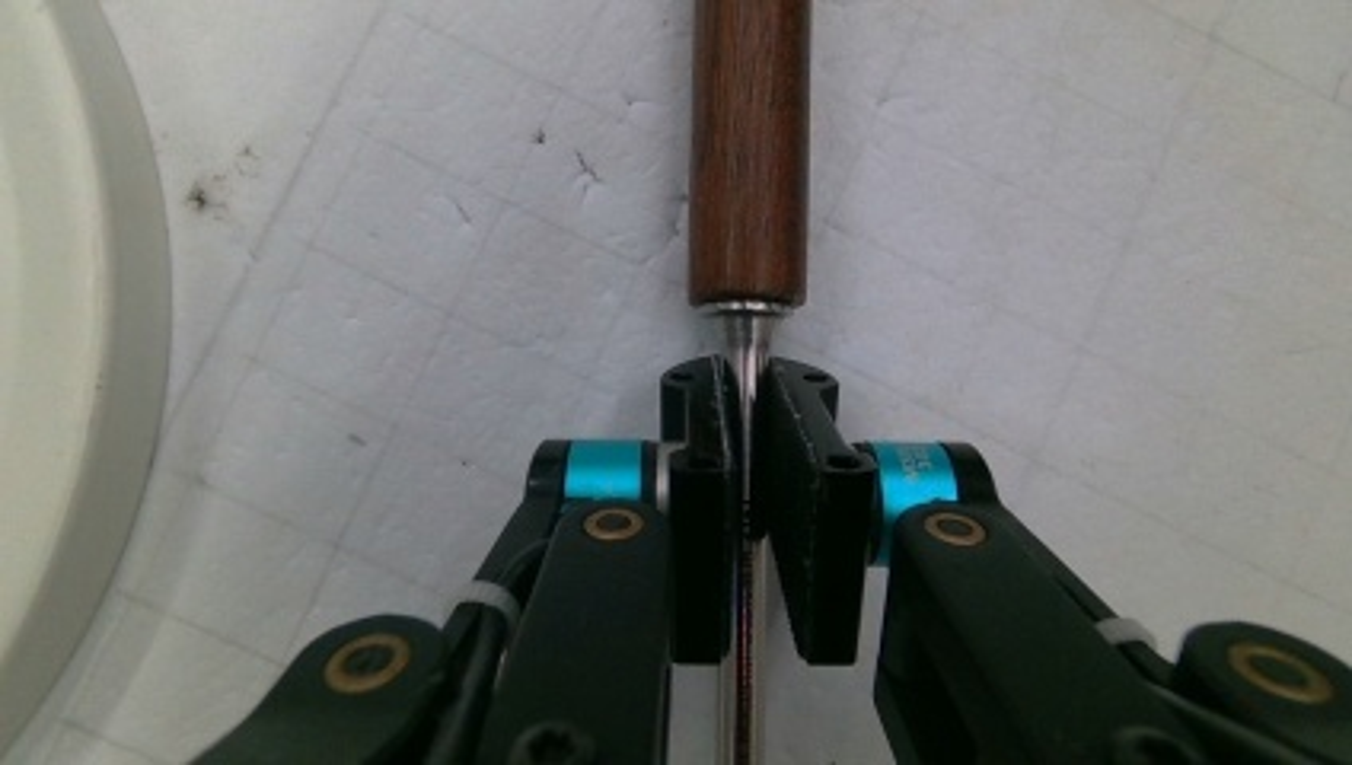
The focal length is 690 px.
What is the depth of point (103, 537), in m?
0.098
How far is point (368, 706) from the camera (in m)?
0.050
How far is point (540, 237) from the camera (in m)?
0.109
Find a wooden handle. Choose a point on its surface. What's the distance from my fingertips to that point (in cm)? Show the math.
Where the fingertips would meet: pixel (735, 428), depth ≈ 11.4 cm
Wooden handle: pixel (754, 33), depth ≈ 8.6 cm
Forward = object depth - fingertip depth = 8.6 - 11.4 = -2.8 cm
Right of the fingertips ≈ 0.0 cm
Down from the fingertips ≈ -5.1 cm
Straight-line distance = √(forward² + right² + down²) = √((-2.8)² + 0.0² + (-5.1)²) = 5.8 cm
